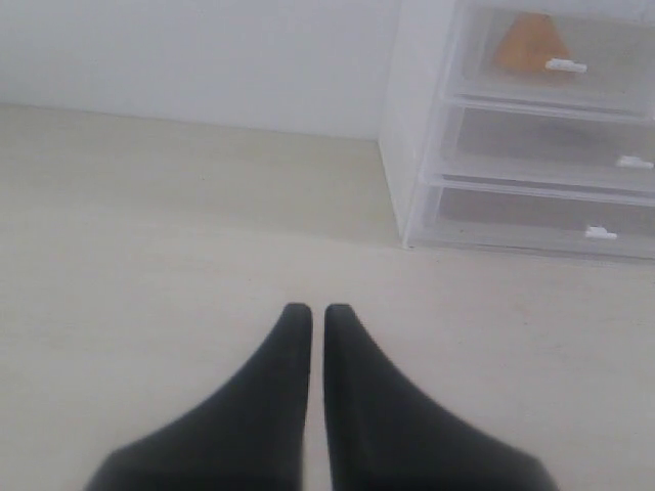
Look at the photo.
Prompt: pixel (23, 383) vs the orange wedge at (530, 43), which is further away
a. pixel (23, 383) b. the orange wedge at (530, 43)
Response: b.

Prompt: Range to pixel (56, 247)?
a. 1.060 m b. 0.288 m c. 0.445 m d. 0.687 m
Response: c.

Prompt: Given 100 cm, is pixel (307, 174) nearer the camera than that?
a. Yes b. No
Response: a.

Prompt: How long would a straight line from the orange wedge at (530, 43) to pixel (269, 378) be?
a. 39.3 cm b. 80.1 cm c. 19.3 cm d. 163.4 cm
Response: a.

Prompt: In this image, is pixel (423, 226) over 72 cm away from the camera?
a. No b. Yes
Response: a.

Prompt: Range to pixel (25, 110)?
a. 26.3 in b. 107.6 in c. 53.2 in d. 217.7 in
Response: a.

